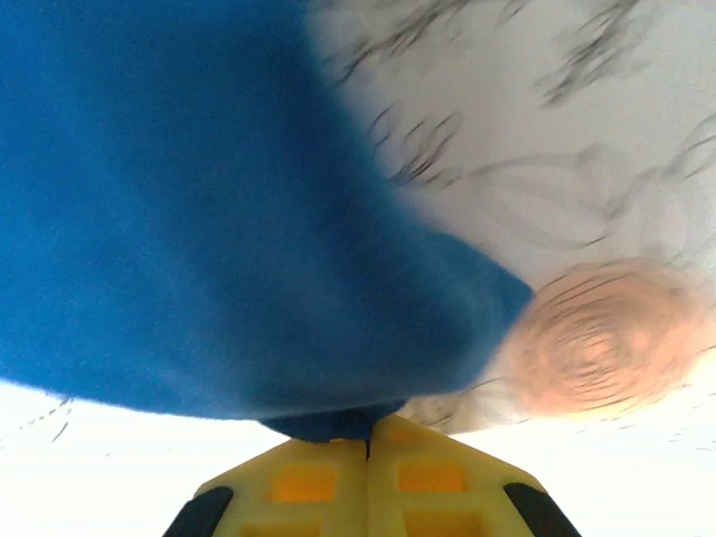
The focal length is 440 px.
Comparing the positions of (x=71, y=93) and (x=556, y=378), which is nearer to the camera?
(x=71, y=93)

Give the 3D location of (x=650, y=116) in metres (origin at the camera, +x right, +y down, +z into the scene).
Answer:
(0.045, -0.023, 0.067)

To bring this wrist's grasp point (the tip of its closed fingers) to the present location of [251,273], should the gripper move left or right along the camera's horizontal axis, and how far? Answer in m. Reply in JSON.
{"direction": "left", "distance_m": 0.021}

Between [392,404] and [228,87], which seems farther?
[392,404]

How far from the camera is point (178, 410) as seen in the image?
0.301 ft

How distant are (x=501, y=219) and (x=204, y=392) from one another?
0.065 metres

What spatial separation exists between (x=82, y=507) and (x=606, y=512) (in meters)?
0.129

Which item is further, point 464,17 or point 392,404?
point 392,404

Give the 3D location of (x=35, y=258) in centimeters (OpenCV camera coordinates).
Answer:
(-5.7, -0.2, 7.5)

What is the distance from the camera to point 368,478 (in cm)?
6.5

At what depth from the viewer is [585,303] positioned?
8.1 cm

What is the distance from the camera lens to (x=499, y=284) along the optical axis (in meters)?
0.080

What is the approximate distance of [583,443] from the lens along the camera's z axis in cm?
9.6

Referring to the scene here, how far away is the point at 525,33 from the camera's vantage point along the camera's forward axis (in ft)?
0.205

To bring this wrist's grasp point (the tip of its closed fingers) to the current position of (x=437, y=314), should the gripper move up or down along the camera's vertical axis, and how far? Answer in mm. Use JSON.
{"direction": "up", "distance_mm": 27}

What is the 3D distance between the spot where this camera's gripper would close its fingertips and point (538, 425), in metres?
0.037

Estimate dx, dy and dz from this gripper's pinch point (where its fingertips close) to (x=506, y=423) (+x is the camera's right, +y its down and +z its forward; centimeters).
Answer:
(3.0, -0.2, 0.0)

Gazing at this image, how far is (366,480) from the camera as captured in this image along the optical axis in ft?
0.211

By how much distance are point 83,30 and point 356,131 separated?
0.041m

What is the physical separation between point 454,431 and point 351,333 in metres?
0.035

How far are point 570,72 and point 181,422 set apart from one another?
99 millimetres

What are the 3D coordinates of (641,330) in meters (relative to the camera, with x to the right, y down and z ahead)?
(0.054, 0.012, 0.083)

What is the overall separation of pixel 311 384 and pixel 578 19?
2.93 inches

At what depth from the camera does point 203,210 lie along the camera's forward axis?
0.072 m

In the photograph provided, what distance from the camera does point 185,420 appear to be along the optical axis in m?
0.095
